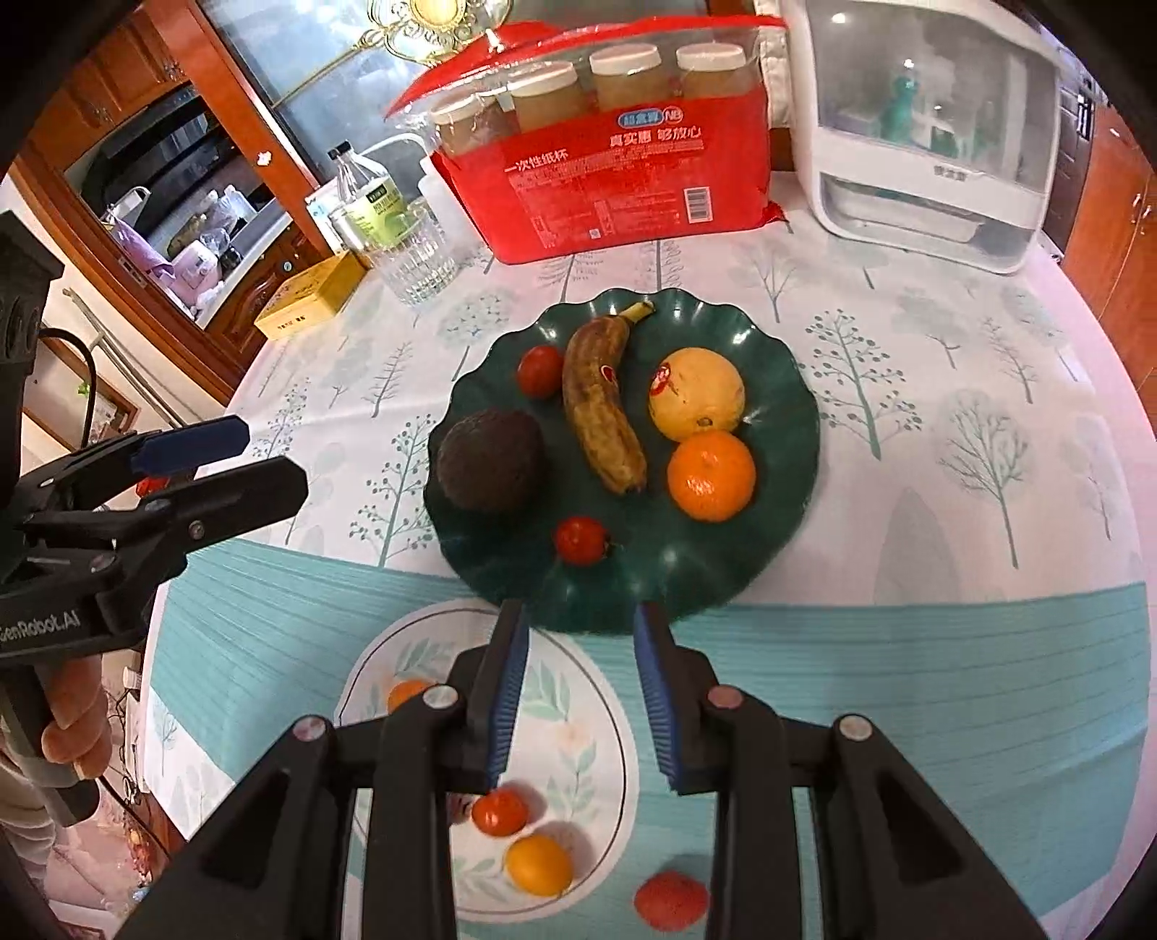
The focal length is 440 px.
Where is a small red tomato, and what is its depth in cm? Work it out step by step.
Pixel: (540, 370)
Edge pixels: (539, 345), (539, 398)
Size in the image = 398 − 345 = 53 px
True size ≈ 3.6 cm
Depth = focal length × true size ÷ size in the image = 440 × 3.6 ÷ 53 = 29.9 cm
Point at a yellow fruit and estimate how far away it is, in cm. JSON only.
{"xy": [696, 390], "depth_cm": 21.6}
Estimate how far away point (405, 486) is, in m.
0.314
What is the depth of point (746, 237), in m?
0.339
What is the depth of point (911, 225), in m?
0.264
